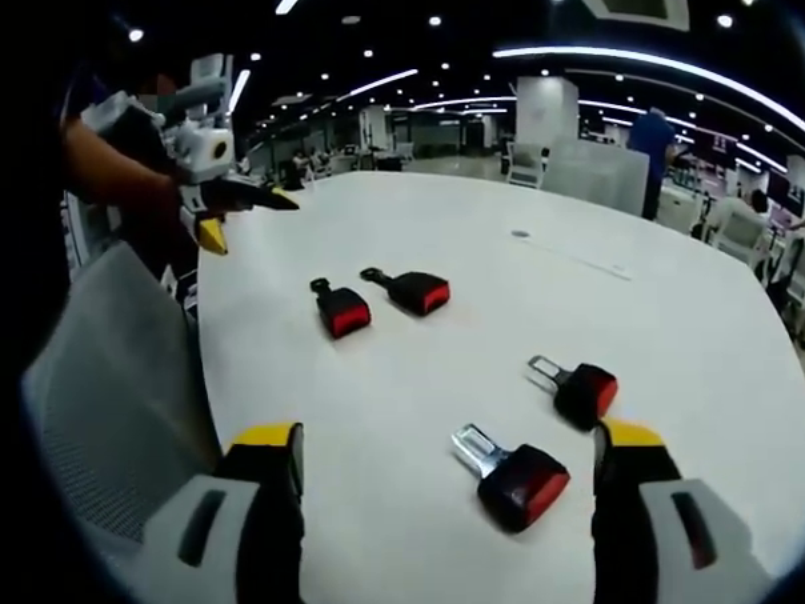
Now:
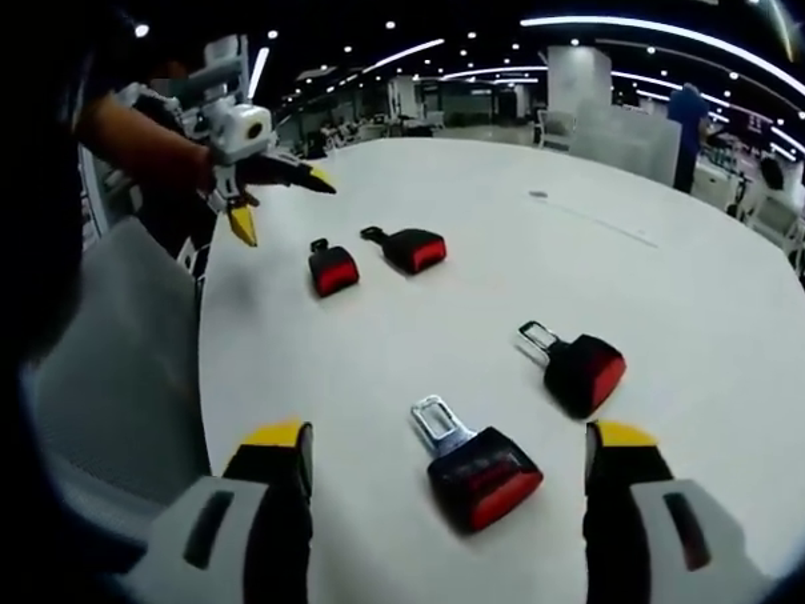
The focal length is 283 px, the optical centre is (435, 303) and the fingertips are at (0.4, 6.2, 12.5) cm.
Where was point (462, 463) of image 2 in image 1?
[504, 476]
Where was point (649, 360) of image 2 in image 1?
[639, 383]
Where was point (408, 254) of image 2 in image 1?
[418, 297]
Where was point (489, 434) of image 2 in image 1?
[524, 449]
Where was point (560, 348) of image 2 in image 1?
[564, 376]
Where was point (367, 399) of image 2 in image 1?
[403, 432]
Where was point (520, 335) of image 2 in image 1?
[529, 368]
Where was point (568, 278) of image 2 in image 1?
[559, 314]
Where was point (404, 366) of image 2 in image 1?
[432, 400]
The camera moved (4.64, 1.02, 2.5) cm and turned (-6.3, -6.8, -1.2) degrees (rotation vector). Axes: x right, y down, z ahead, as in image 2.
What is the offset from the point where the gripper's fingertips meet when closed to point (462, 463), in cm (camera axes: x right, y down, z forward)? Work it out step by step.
Same point in image 1: (504, 476)
Lens distortion: too large to triangulate
Estimated depth ≈ 12.1 cm
Right of the camera ≈ 1.3 cm
Down from the camera ≈ 7.8 cm
Offset = (right, down, depth) − fingertips = (1.3, 7.8, 12.1) − (0.4, 6.2, 12.5) = (0.9, 1.6, -0.4) cm
If I closed now, would that point be between the fingertips? maybe
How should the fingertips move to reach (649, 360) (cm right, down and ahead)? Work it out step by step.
Same point in image 1: (639, 383)
Lens distortion: too large to triangulate
Estimated depth ≈ 18.5 cm
Right of the camera ≈ 18.2 cm
Down from the camera ≈ 4.9 cm
Offset = (right, down, depth) − fingertips = (18.2, 4.9, 18.5) − (0.4, 6.2, 12.5) = (17.8, -1.3, 6.0) cm
If I closed now, would that point be between the fingertips? no
